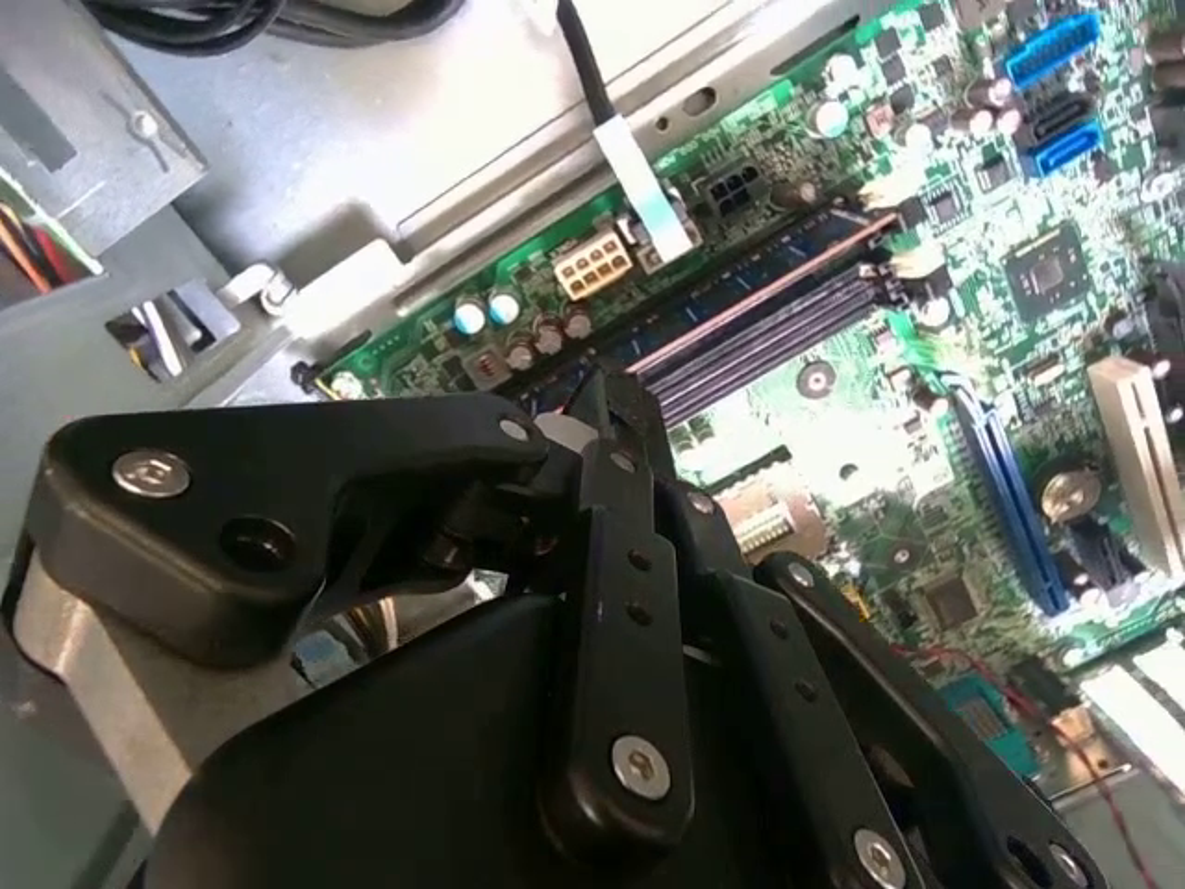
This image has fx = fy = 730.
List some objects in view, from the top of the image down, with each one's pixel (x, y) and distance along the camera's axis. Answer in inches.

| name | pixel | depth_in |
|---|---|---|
| black cable | [602, 110] | 6.9 |
| red wire | [60, 263] | 7.5 |
| green motherboard | [948, 456] | 9.3 |
| red wire | [1026, 706] | 10.4 |

